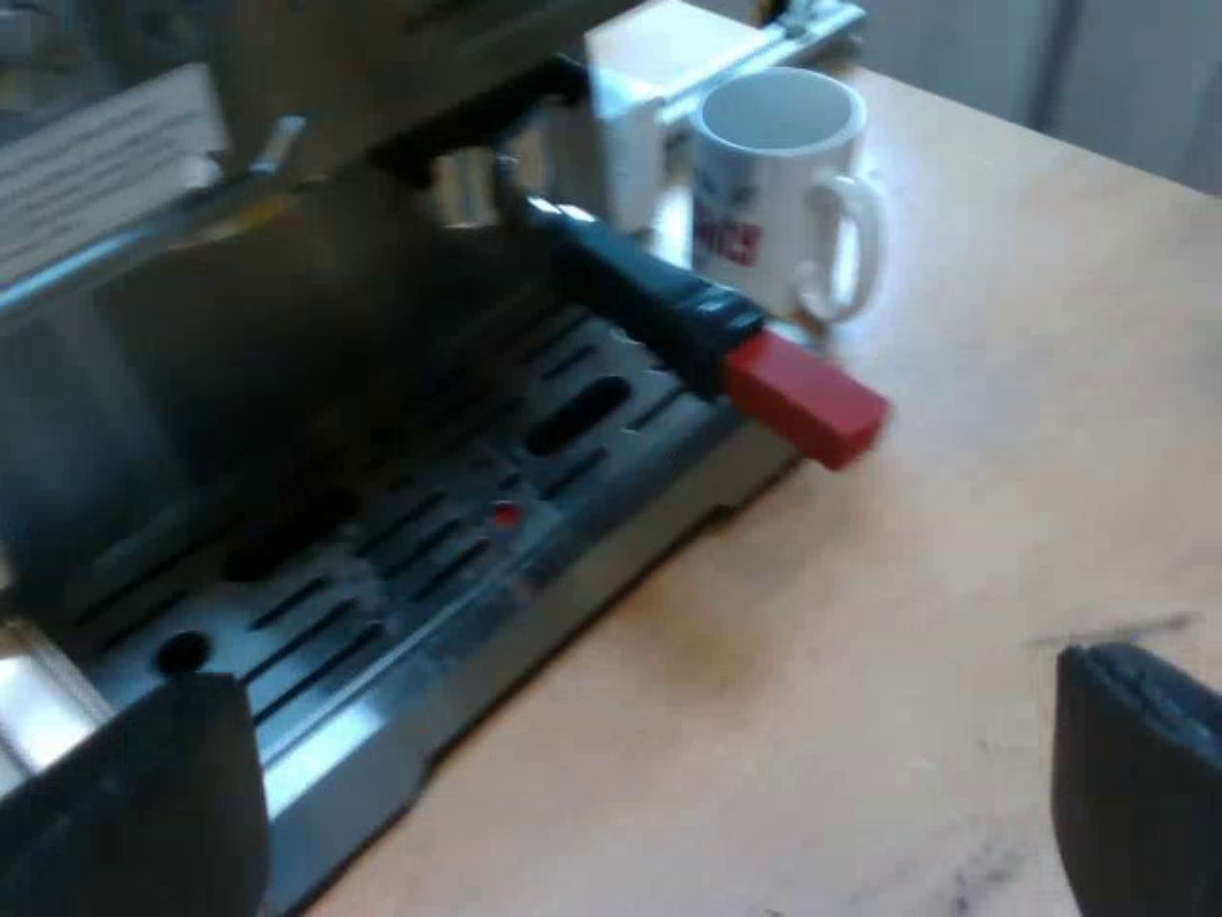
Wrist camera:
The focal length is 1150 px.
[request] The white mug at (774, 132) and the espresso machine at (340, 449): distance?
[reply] 28.5 centimeters.
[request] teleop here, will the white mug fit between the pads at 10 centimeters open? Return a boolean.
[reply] True
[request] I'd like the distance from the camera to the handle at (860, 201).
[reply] 52.1 centimeters.
